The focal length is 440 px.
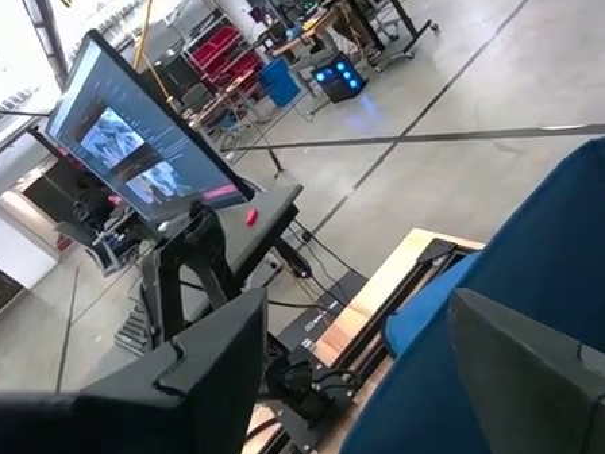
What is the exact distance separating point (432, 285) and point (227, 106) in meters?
5.34

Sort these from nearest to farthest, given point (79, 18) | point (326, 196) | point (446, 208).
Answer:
1. point (446, 208)
2. point (326, 196)
3. point (79, 18)

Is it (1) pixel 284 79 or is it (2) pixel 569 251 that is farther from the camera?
(1) pixel 284 79

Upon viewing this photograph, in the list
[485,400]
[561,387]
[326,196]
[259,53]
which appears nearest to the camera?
[561,387]

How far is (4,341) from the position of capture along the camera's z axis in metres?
5.26

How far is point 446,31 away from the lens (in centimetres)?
464.7

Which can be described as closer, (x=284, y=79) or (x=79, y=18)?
(x=79, y=18)

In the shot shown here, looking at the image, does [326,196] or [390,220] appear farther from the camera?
[326,196]

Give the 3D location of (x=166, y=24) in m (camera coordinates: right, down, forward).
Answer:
(-1.544, -2.304, 5.094)

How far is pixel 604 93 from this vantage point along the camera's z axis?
92.67 inches

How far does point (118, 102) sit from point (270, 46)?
191.97 inches

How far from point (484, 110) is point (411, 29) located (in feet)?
7.52

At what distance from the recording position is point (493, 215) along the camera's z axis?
7.336 feet

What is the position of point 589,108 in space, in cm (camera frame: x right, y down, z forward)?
(156.3, -64.3, 234.1)

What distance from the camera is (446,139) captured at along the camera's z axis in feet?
10.13

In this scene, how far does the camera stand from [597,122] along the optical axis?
2.23 m

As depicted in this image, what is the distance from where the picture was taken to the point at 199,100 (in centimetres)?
539.7

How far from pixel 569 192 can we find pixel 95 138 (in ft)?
3.52

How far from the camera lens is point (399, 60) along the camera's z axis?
4.96m

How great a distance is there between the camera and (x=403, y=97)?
412.3 cm

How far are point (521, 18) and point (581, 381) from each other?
14.701ft

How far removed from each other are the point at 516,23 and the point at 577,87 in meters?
1.50

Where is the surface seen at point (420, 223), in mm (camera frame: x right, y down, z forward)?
(699, -20, 2586)
